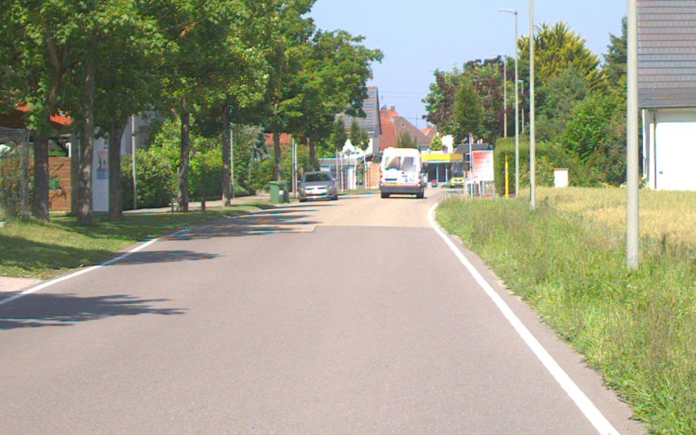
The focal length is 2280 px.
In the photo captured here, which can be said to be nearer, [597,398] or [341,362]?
[597,398]

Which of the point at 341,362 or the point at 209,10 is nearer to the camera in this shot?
the point at 341,362

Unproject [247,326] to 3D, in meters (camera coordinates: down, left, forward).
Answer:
(1.05, 0.97, 22.09)

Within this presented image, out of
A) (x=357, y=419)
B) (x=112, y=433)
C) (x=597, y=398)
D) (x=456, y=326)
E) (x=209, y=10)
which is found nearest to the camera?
(x=112, y=433)

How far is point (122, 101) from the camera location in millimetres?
58133

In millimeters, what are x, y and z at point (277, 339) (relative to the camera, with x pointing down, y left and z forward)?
(1081, 627, 20356)

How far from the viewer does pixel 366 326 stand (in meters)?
22.2

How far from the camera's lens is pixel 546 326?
22.1 m

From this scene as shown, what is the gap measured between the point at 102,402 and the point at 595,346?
19.0ft

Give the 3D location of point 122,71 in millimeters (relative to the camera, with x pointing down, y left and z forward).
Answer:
(-3809, 5921, 59968)

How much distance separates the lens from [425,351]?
19.4m

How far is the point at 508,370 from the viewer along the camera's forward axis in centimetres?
1763

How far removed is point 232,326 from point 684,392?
28.8ft

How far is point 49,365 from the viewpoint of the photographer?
17748 mm

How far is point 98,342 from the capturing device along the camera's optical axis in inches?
797

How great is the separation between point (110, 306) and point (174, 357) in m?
6.78

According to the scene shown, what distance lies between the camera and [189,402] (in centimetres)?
1512

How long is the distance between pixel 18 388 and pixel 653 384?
4.37 metres

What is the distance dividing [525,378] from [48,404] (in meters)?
3.86

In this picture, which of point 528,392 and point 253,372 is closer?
point 528,392

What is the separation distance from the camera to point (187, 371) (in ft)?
57.0

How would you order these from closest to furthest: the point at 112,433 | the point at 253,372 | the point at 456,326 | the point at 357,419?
the point at 112,433, the point at 357,419, the point at 253,372, the point at 456,326

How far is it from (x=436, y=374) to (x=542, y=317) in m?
6.31
